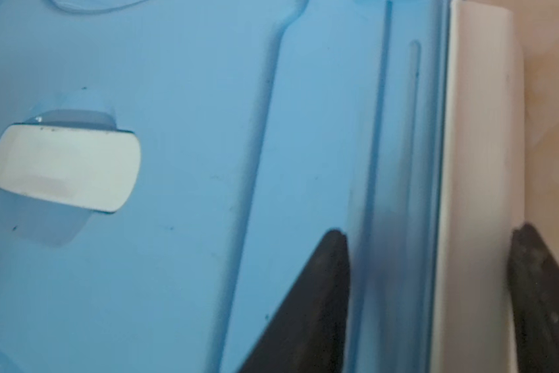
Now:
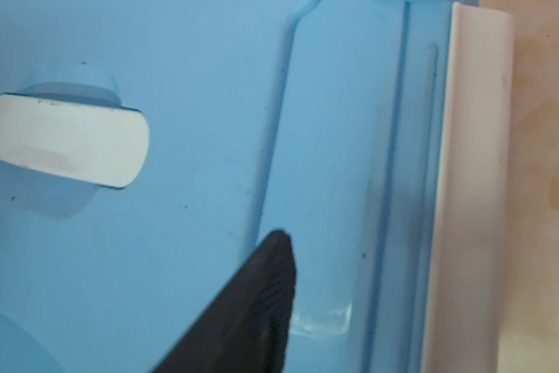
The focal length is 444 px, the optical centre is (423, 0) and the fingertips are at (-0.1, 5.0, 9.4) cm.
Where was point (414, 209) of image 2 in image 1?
[398, 218]
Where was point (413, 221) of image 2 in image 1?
[397, 232]
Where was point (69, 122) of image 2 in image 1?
[68, 148]
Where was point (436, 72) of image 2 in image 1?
[420, 71]
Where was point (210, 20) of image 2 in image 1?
[200, 35]
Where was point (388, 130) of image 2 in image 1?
[370, 136]
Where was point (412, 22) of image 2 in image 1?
[394, 21]
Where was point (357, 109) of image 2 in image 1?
[340, 116]
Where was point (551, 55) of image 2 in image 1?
out of view
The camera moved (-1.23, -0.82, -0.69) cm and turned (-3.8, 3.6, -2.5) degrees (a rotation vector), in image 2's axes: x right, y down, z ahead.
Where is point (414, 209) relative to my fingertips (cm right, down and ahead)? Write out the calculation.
In image 1: (398, 218)
Lens distortion: small
Corrected for the turn = (398, 218) rotated by (3.8, -3.6, 2.5) degrees = (362, 182)
Disparity in x = 362 - 414 = -52 px
Pixels from centre = 362 - 423 = -61 px
Depth = (focal length · move right - pixels from centre · move ahead) / disparity = (444 · (-1.23) - (-61) · (-0.69)) / (-52) = (-546.12 - 42.09) / (-52) = -588.21 / (-52) = 11.3 cm
Right of the camera ≈ -0.2 cm
Down from the camera ≈ 5.0 cm
From the fingertips = (right, down, depth) - fingertips = (-0.2, 5.0, 11.3) - (-0.1, 5.0, 9.4) = (-0.1, 0.0, 1.9) cm
Would the fingertips close on that exact spot? no
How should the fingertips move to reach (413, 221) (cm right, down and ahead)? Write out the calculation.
In image 1: (397, 232)
Lens distortion: small
Corrected for the turn = (397, 232) rotated by (3.8, -3.6, 2.5) degrees = (361, 195)
Disparity in x = 361 - 413 = -52 px
Pixels from centre = 361 - 423 = -62 px
Depth = (focal length · move right - pixels from centre · move ahead) / disparity = (444 · (-1.23) - (-62) · (-0.69)) / (-52) = (-546.12 - 42.78) / (-52) = -588.9 / (-52) = 11.3 cm
Right of the camera ≈ -0.3 cm
Down from the camera ≈ 5.3 cm
From the fingertips = (right, down, depth) - fingertips = (-0.3, 5.3, 11.3) - (-0.1, 5.0, 9.4) = (-0.2, 0.3, 1.9) cm
Would the fingertips close on that exact spot? no
